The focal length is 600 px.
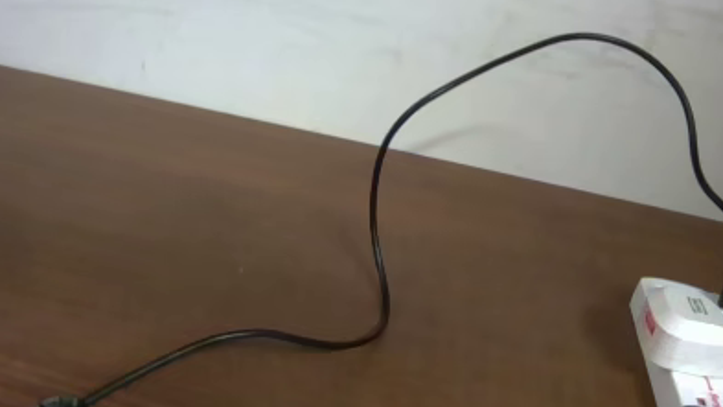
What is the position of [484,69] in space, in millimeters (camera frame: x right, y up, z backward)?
(121, 131, -582)

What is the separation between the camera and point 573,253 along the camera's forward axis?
19.79 inches

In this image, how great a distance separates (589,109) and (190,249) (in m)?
0.402

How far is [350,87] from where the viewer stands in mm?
622

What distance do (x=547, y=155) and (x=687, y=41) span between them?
165mm

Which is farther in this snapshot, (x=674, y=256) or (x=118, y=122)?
(x=118, y=122)

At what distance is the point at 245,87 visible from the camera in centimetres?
64.3

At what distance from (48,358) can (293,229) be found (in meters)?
0.198

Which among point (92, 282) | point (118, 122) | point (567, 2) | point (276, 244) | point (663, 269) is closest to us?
point (92, 282)

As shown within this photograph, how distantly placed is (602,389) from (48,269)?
0.354 meters

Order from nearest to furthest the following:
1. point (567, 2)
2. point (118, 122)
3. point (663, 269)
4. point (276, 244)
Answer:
point (276, 244), point (663, 269), point (567, 2), point (118, 122)

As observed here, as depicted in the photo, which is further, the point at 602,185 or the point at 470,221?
the point at 602,185

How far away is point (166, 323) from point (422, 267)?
18.7 cm

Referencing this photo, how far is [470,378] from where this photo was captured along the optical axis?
0.350 metres

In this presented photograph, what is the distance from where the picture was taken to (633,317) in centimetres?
42.9

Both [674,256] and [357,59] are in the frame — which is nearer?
[674,256]

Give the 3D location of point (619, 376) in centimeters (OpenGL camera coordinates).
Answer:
(16.4, -11.0, -37.0)

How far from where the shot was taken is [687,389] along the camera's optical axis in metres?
0.326

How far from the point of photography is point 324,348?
355mm

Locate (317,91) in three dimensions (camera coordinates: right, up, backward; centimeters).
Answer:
(-4.5, 11.7, -63.0)

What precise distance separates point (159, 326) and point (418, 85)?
36.4 centimetres

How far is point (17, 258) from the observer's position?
390mm

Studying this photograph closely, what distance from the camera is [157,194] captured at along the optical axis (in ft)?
1.606
